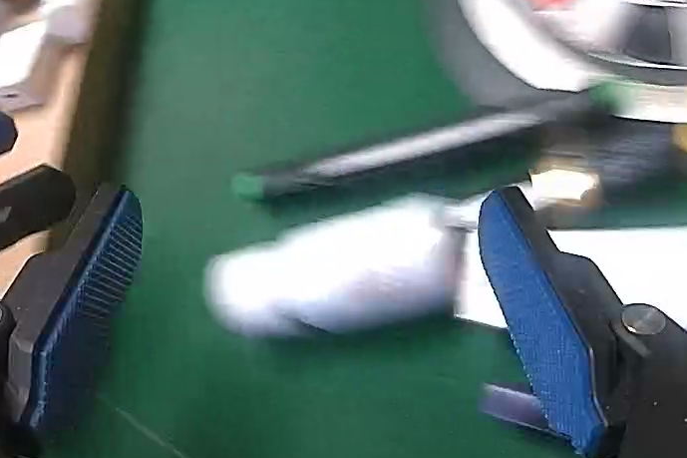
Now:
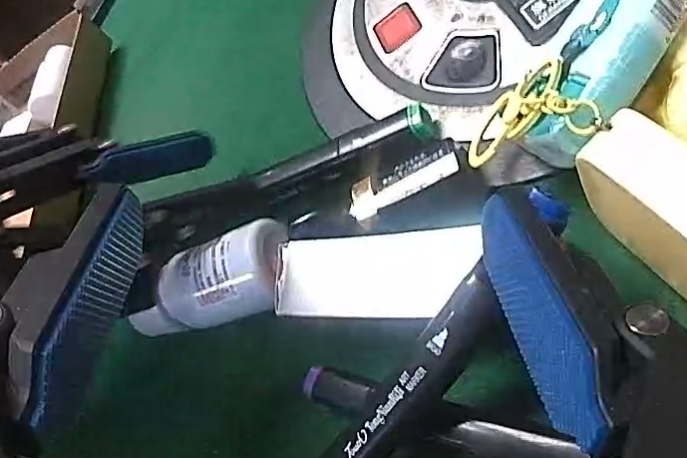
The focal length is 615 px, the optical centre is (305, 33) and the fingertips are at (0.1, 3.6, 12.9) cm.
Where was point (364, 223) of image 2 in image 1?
[557, 208]
